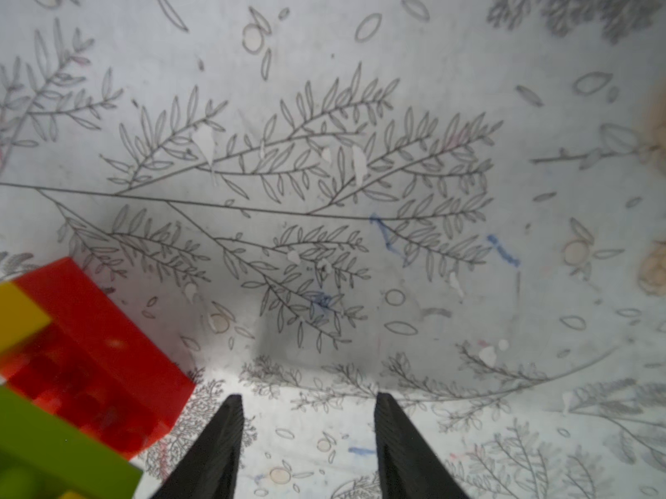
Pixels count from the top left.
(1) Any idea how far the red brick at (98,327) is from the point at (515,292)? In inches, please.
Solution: 5 inches.
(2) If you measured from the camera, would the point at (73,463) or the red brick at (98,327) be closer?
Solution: The point at (73,463).
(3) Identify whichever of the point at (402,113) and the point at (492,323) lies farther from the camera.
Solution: The point at (492,323).
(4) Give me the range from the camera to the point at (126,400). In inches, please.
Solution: 3 inches.
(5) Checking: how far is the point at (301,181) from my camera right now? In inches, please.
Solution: 3 inches.
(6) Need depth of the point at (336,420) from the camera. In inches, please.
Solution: 4 inches.
